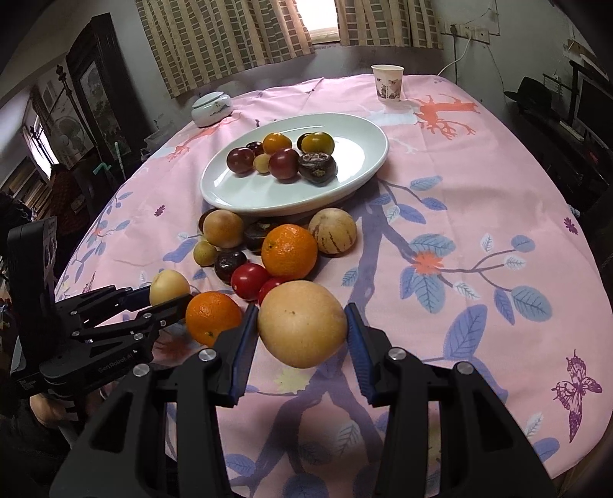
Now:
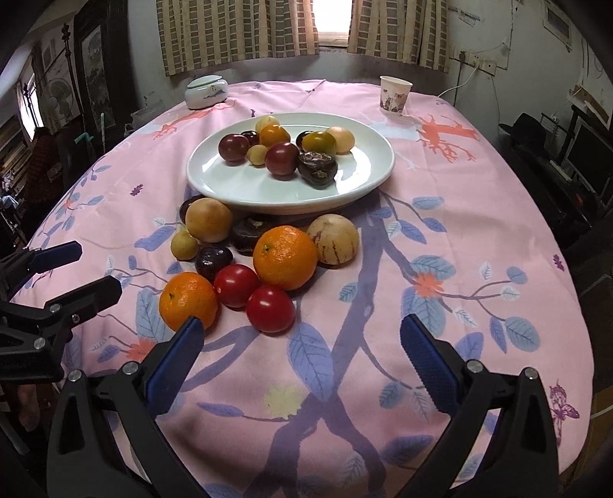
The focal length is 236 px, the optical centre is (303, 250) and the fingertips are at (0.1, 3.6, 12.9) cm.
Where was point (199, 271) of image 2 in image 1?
[218, 274]
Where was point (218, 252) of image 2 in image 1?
[233, 255]
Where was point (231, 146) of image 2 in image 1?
[238, 159]
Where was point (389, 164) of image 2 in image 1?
[382, 152]
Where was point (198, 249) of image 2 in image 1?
[217, 255]
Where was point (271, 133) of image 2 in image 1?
[272, 141]
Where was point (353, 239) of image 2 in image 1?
[348, 228]
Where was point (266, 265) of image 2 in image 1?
[271, 260]
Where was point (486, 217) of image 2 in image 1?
[488, 188]
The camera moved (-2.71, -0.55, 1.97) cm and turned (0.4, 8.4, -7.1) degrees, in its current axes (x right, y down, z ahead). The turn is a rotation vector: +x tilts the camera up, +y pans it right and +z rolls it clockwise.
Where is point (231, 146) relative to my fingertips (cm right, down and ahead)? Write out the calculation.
Same point in image 1: (238, 159)
Lens distortion: too large to triangulate
Estimated depth: about 26.9 cm
Right of the camera: about -9.1 cm
Down from the camera: about -13.3 cm
Offset = (right, down, depth) - fingertips = (-9.1, -13.3, 26.9) - (0.1, 3.6, 12.9) = (-9.2, -16.9, 14.0) cm
Between the fingers? no
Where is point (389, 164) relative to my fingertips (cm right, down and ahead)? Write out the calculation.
Same point in image 1: (382, 152)
Lens distortion: noticeable, but triangulation still works here
Corrected for the turn = (382, 152) rotated by (-0.4, -8.4, 7.1) degrees = (356, 166)
Parallax in x = 356 - 389 = -33 px
Pixels from centre = 356 - 303 = 53 px
Depth = (focal length * move right - pixels from centre * move ahead) / parallax = (236 * (-2.71) - 53 * 1.97) / (-33) = (-639.56 - 104.41) / (-33) = -743.97 / (-33) = 22.5 cm
Right of the camera: about 9.0 cm
Down from the camera: about -9.1 cm
Offset = (right, down, depth) - fingertips = (9.0, -9.1, 22.5) - (0.1, 3.6, 12.9) = (8.9, -12.7, 9.6) cm
Between the fingers? no
